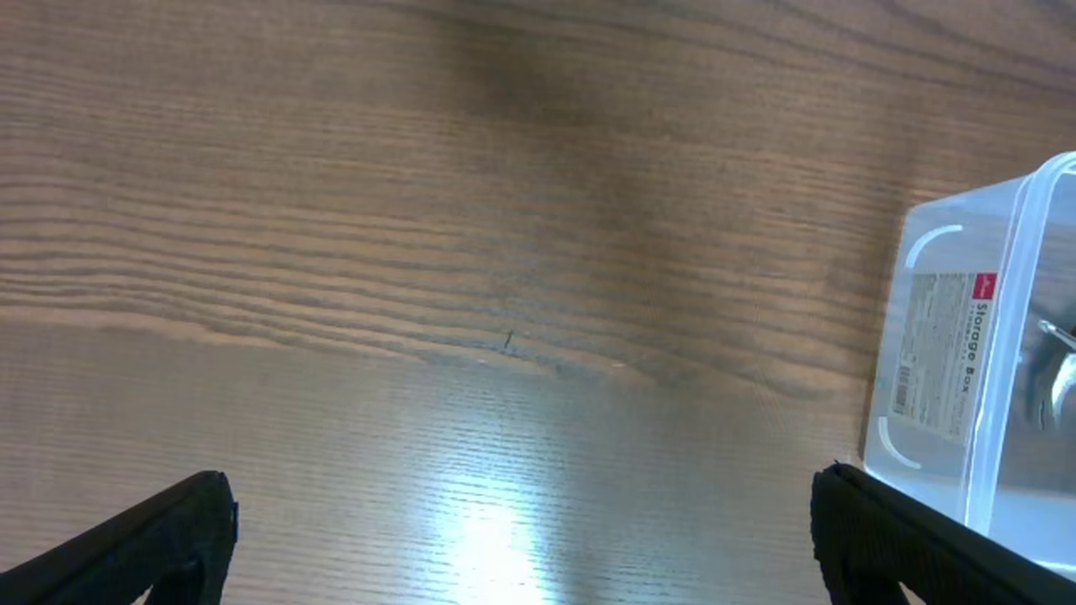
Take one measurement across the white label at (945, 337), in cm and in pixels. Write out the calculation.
Real size ≈ 7.5 cm
Endpoints: (929, 429), (957, 274)
Size in pixels = √((957 − 929)² + (429 − 274)²) = 158 px
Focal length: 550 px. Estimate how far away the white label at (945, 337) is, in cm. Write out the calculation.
Depth = focal length × real size / size in pixels = 550 × 7.5 / 158 = 26.1 cm
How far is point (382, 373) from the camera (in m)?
0.319
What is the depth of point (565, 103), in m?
0.311
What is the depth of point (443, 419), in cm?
32.1
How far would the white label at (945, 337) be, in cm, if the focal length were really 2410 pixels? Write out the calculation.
Depth = focal length × real size / size in pixels = 2410 × 7.5 / 158 = 114.4 cm
